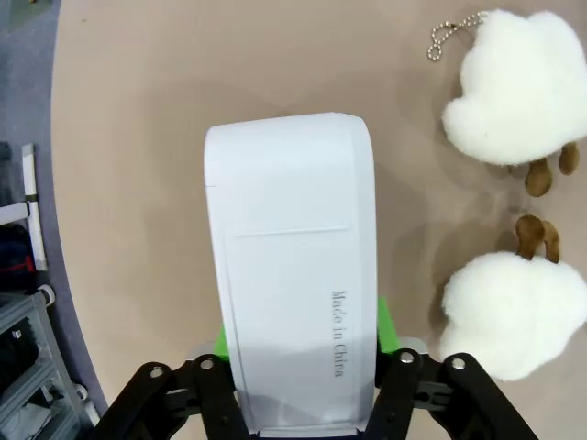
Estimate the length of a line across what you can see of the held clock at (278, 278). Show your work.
True span ≈ 4.7 cm
Edges: (217, 284), (376, 270)
Span in the image = √((376 − 217)² + (284 − 270)²) = 160 px
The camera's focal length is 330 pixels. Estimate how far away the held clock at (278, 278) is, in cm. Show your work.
Distance from the camera = focal length × true span / span in the image = 330 × 4.7 / 160 = 9.7 cm
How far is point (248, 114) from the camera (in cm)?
15.1
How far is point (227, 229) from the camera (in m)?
0.09
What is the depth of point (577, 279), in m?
0.13
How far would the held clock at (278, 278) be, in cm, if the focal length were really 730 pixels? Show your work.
Distance from the camera = focal length × true span / span in the image = 730 × 4.7 / 160 = 21.4 cm
